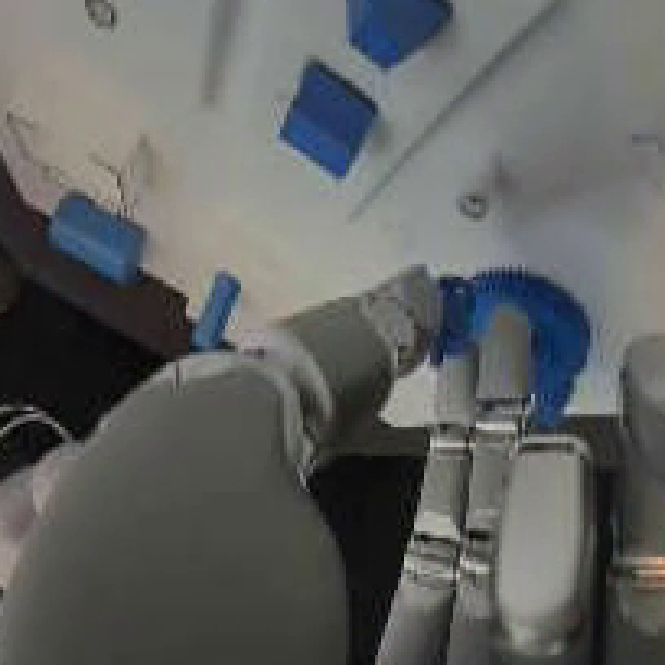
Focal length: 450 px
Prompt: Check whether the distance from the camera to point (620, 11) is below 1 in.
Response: no

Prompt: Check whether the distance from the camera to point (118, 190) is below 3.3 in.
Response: no

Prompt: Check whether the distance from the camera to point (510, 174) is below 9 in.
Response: yes

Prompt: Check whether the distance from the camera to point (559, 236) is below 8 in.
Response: yes

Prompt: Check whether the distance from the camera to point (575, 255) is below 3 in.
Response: no

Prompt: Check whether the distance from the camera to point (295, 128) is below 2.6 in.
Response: no

